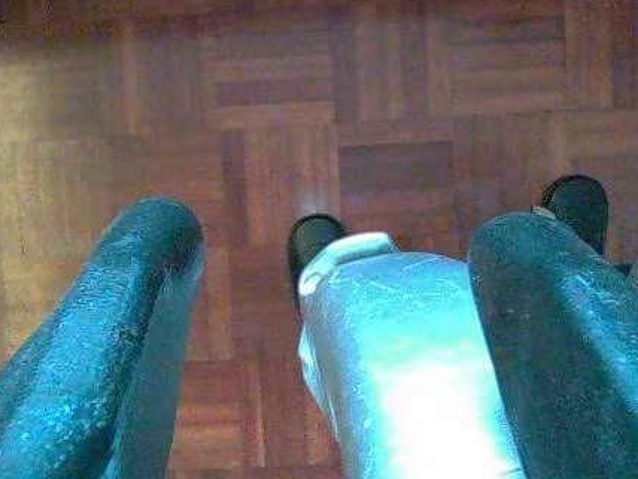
Query: For this image, determine the depth of point (556, 45). (Unit: centimetres) Just the number.
Result: 65.1
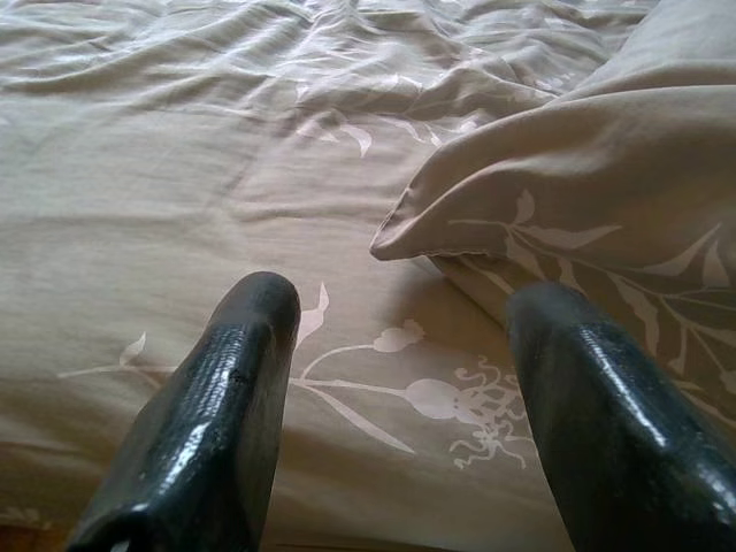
Query: For this image, determine the depth of point (575, 298). (Unit: centimetres) Just the number.
Result: 9.1
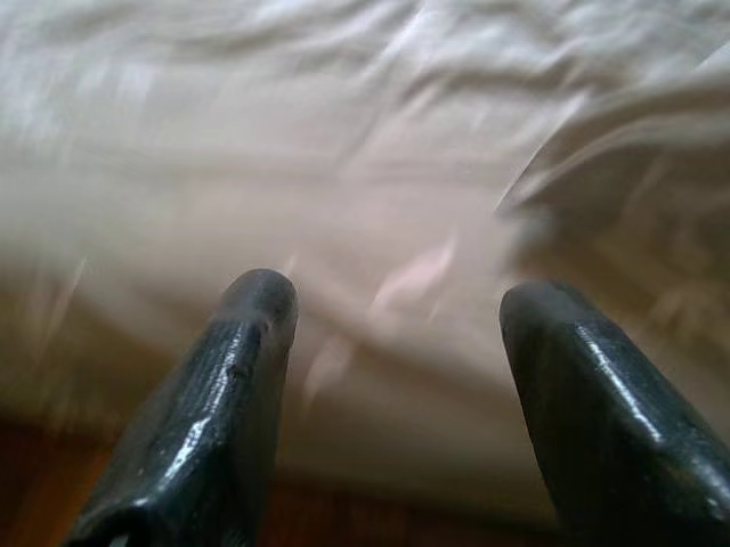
Query: For this image, determine the depth of point (6, 156). (Unit: centimetres) Just the number.
Result: 35.3
